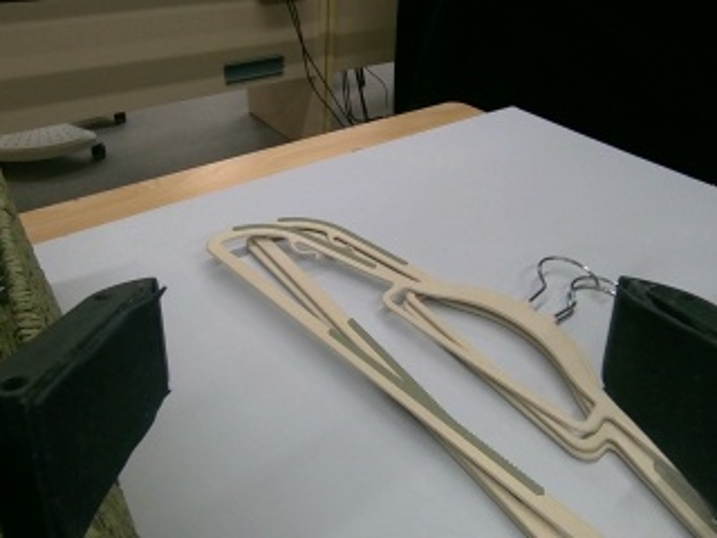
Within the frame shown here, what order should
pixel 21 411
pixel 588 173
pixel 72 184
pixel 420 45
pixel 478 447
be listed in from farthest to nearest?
pixel 72 184
pixel 420 45
pixel 588 173
pixel 478 447
pixel 21 411

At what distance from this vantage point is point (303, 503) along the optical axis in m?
0.240

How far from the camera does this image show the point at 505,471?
257 mm

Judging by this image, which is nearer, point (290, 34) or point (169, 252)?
point (169, 252)

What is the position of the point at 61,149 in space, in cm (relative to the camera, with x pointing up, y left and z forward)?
(41.6, 102.9, 162.5)

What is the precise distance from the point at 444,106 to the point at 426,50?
78.7 centimetres

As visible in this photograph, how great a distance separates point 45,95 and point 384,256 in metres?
1.245

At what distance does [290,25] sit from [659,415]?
5.441ft

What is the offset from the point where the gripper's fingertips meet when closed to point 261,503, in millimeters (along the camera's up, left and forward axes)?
(-109, 52, 124)

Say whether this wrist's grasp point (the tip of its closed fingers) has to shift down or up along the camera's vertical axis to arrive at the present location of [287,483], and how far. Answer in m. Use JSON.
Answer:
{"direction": "down", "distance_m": 0.102}

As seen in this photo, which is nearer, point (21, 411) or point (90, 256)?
point (21, 411)

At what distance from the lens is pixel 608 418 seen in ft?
0.942

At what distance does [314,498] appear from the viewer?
0.241 meters

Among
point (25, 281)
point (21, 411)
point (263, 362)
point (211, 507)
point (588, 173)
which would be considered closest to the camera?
point (21, 411)

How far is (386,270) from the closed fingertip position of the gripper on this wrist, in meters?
0.275

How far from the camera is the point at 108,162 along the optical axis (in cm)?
173.2

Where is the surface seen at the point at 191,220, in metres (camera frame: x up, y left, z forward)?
(0.043, 0.149, 0.427)

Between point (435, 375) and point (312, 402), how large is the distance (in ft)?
0.263

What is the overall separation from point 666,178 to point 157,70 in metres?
1.295

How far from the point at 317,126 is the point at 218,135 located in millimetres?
440

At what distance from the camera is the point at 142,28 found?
1.268m

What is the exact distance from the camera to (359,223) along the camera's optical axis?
0.442 m

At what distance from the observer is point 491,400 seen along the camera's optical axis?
298 mm

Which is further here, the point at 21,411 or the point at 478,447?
the point at 478,447

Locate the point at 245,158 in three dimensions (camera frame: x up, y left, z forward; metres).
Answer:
(0.131, 0.134, 0.569)

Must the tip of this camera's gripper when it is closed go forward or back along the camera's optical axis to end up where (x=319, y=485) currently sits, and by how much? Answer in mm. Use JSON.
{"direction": "forward", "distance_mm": 133}

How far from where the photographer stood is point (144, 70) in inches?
52.17
